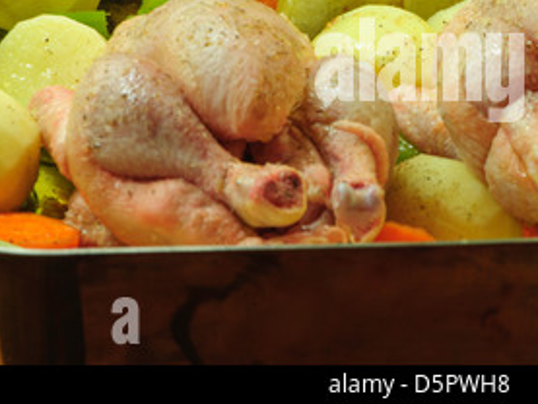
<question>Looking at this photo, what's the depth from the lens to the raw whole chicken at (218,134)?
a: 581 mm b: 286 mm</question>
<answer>a</answer>
